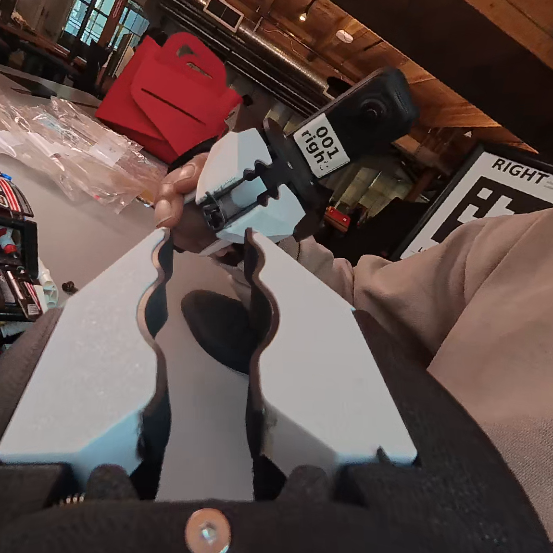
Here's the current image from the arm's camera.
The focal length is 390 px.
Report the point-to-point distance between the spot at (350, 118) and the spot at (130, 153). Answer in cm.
42.3
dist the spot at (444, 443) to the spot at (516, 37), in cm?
477.3
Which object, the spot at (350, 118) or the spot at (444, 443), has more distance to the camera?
spot at (350, 118)
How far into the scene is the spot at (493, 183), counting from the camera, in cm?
83.4
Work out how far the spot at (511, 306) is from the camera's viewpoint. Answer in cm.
33.5
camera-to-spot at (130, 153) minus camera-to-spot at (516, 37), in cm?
-324.7
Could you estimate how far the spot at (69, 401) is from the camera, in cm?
6.6
